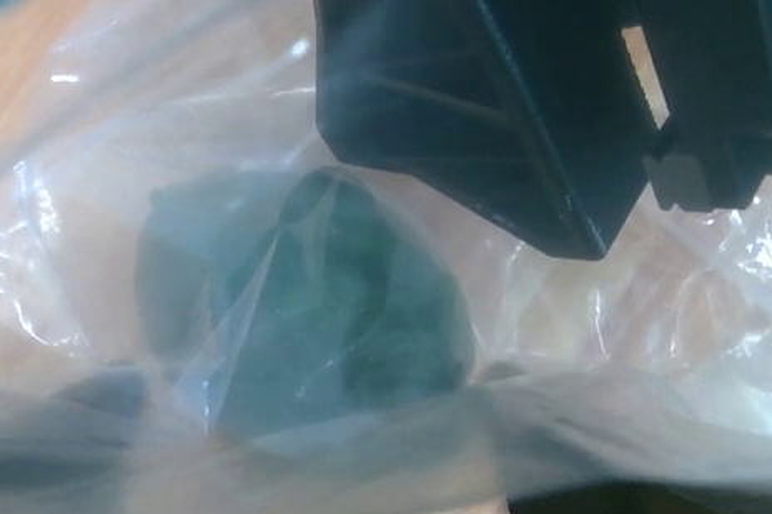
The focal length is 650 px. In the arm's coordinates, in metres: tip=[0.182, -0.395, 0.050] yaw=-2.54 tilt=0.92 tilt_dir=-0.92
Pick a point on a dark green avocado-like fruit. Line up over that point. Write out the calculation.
Dark green avocado-like fruit: pixel (323, 311)
Going straight down, the gripper lands at: (320, 376)
Offset right in the image: about 0.001 m
Offset up in the image: about 0.019 m
Image right, in the arm's axes = (cos(yaw), sin(yaw)) = (cos(-2.54), sin(-2.54)) = (-0.824, -0.566)
Image up, in the arm's axes = (-sin(yaw), cos(yaw)) = (0.566, -0.824)
Move = offset right * image right + offset up * image up = 0.001 * (-0.824, -0.566) + 0.019 * (0.566, -0.824) = (0.010, -0.016) m
Target = tip + move = (0.182, -0.395) + (0.010, -0.016) = (0.192, -0.411) m
Distance to move = sqrt(0.010^2 + (-0.016)^2) = 0.019 m
Lined up already (within 0.02 m)? 0.019 < 0.02, so yes
